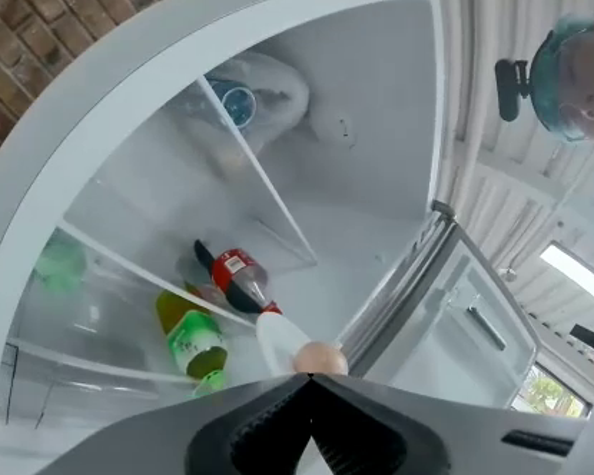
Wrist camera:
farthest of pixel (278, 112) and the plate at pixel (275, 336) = pixel (278, 112)
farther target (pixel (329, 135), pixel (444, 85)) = pixel (329, 135)
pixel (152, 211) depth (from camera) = 452 millimetres
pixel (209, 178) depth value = 513 millimetres
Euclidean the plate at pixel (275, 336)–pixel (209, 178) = 457 millimetres
